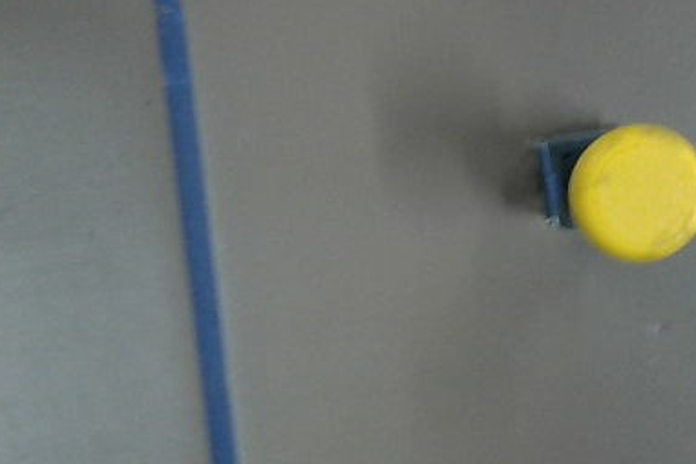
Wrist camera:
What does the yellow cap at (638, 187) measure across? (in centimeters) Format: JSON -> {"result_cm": 3.8}
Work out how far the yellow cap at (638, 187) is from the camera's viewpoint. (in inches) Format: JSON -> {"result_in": 9.2}
